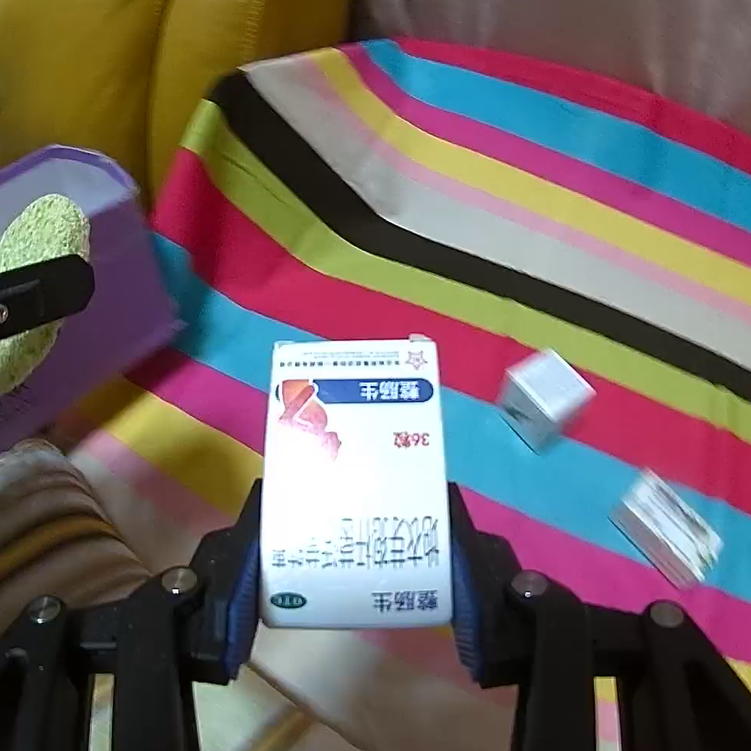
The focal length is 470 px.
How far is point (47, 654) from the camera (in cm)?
5.1
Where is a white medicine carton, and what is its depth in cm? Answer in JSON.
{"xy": [355, 483], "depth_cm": 9.7}
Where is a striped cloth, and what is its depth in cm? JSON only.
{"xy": [619, 199], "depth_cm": 41.2}
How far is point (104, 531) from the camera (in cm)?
22.3
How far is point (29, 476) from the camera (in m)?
0.224
